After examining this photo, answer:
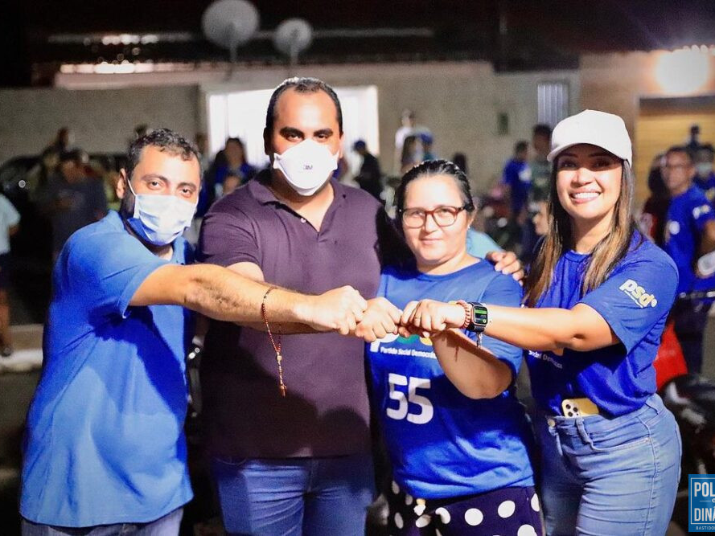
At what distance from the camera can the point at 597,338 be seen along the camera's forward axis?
2286 mm

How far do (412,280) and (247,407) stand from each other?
70cm

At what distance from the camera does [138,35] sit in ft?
57.5

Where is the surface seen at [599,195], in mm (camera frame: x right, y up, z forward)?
(766, 229, 2462)

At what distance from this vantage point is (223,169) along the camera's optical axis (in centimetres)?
986

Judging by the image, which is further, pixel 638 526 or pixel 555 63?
pixel 555 63

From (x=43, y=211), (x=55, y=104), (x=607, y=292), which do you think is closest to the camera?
(x=607, y=292)

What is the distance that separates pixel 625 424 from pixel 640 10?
53.5ft

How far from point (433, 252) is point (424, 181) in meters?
0.24

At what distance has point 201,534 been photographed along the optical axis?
3.87 m

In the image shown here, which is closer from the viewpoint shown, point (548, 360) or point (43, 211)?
point (548, 360)

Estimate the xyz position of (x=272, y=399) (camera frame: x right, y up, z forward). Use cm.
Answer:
(-28, -44, 259)

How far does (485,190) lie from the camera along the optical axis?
1660 cm

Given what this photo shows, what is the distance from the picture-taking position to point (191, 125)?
51.2 feet

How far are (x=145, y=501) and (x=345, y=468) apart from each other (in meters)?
0.69

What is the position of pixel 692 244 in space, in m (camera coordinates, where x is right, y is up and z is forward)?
(2.52, 0.18, 5.87)

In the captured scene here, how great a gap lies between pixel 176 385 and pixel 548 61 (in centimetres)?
1598

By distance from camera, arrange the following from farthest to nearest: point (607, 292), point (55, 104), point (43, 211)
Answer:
point (55, 104)
point (43, 211)
point (607, 292)

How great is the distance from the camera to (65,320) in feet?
7.47

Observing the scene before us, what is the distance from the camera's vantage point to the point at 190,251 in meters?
2.76

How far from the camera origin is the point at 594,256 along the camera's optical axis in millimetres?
2458

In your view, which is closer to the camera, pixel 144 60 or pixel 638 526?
pixel 638 526

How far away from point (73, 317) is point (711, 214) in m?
4.99
